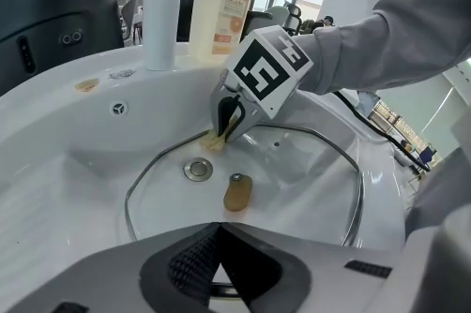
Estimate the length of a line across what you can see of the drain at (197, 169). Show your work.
True size ≈ 5.9 cm
Edge pixels: (183, 169), (212, 169)
Apparent size = 212 − 183 = 29 px
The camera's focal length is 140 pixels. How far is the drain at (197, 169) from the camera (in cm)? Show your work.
Depth = focal length × true size / apparent size = 140 × 5.9 / 29 = 28.5 cm
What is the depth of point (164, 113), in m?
0.24
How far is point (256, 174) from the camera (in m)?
0.29
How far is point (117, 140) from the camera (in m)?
0.20
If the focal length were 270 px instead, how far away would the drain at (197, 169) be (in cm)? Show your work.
Depth = focal length × true size / apparent size = 270 × 5.9 / 29 = 54.9 cm
